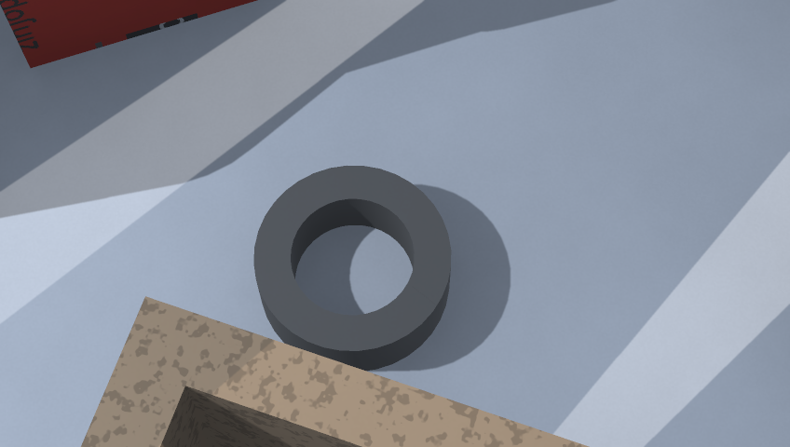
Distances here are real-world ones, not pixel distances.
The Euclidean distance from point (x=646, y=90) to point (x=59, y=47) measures 16 cm.
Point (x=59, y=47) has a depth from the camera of 46 cm.
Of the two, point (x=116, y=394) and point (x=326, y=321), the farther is point (x=326, y=321).
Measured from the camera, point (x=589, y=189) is 45 cm away.
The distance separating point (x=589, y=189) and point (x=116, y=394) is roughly 18 cm.
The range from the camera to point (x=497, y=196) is 45 cm.
